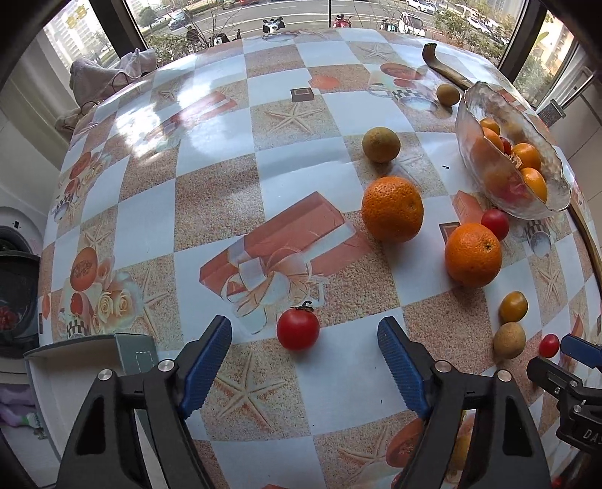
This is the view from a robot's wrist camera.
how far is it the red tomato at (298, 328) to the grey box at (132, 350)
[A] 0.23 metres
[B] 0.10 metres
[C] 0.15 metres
B
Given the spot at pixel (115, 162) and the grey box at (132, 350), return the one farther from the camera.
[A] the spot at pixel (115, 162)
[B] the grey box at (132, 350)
A
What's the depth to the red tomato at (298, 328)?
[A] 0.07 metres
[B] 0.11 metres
B
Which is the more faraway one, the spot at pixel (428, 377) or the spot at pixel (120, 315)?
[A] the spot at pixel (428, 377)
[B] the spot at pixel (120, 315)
B
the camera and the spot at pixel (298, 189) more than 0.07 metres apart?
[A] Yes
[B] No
A
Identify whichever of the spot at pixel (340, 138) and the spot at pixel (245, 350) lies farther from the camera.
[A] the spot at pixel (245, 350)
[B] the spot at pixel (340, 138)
B
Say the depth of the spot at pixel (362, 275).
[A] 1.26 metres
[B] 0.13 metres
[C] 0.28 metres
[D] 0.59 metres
B
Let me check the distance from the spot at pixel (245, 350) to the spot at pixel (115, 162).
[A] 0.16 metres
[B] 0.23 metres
B
